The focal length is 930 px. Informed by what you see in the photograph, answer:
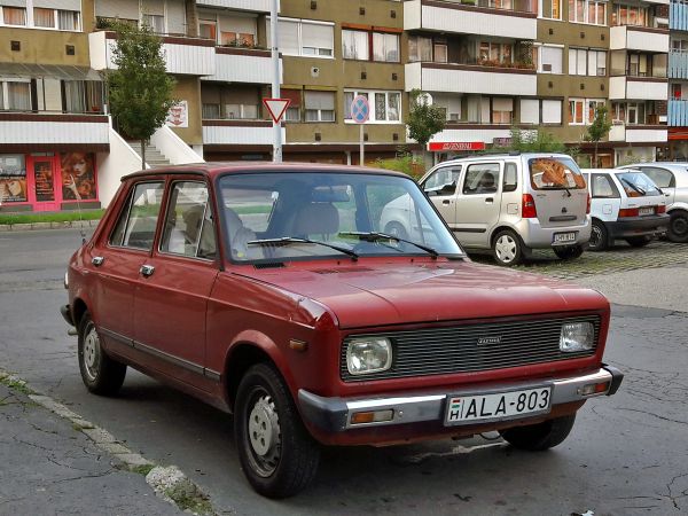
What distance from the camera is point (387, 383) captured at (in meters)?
4.31

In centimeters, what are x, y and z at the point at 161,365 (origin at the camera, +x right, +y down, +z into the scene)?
(-113, 66, 571)

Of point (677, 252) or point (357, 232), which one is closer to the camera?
point (357, 232)

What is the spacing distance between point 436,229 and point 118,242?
2.32 meters

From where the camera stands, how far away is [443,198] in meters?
16.7

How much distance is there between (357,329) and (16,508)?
1.87 meters

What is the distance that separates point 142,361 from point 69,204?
102ft

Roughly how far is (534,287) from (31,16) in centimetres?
3391

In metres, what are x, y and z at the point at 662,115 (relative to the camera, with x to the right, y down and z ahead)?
(21.53, -9.66, 62.59)

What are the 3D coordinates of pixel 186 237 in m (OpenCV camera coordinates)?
(-0.97, -0.12, 5.68)

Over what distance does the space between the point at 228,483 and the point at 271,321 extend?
39.4 inches

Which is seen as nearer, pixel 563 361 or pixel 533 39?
pixel 563 361

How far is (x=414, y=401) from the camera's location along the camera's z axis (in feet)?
14.0

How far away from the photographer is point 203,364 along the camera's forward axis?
5168 millimetres

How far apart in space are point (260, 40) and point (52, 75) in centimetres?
1096

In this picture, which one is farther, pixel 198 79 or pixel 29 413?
pixel 198 79

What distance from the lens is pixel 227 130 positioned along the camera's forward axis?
133ft

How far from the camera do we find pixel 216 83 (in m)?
40.8

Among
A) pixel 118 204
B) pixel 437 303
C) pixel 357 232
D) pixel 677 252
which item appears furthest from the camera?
pixel 677 252

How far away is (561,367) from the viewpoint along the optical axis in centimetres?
481

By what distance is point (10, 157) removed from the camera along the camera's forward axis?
112 ft

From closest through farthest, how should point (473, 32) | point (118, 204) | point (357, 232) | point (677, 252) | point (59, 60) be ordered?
point (357, 232)
point (118, 204)
point (677, 252)
point (59, 60)
point (473, 32)

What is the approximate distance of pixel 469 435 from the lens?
4621mm
